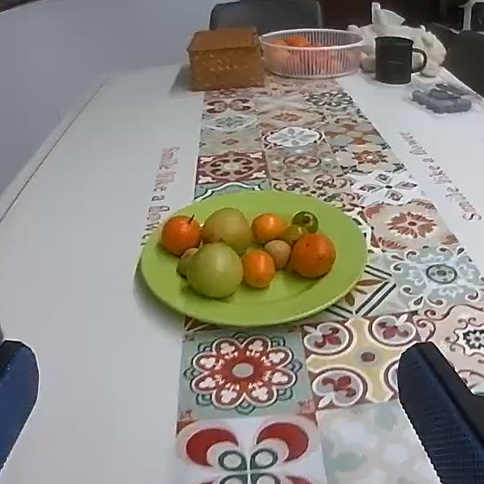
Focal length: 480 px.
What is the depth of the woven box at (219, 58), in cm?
103.3
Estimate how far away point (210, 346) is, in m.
0.387
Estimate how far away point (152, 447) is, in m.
0.306
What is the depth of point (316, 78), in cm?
104.0
